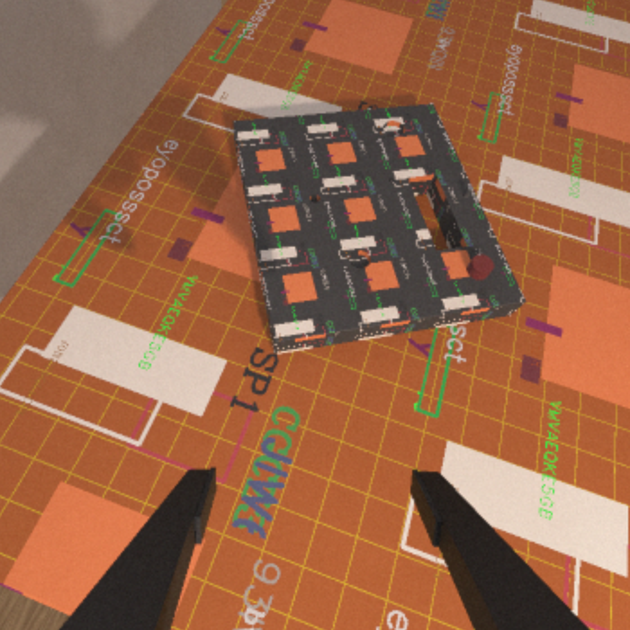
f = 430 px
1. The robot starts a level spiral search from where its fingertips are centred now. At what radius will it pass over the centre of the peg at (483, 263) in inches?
7 inches
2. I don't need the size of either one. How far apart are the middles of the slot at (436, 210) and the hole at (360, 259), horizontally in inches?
3 inches
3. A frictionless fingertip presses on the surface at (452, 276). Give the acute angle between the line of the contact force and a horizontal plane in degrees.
90 deg
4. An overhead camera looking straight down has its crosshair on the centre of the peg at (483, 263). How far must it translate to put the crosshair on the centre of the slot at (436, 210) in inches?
2 inches
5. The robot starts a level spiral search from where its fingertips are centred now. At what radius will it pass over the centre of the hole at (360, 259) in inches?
6 inches
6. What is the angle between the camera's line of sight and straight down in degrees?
27 deg
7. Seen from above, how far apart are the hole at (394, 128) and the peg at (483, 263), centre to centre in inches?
5 inches
